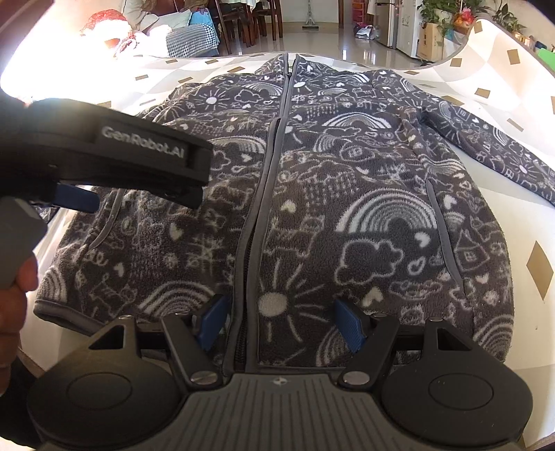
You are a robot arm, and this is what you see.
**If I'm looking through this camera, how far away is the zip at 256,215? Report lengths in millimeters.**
179 millimeters

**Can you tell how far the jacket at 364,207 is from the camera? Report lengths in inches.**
6.5 inches

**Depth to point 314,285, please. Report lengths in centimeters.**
14.9 centimeters

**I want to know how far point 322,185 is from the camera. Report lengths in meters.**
0.184 meters

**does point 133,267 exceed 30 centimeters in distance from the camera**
Nope

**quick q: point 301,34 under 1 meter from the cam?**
Nope

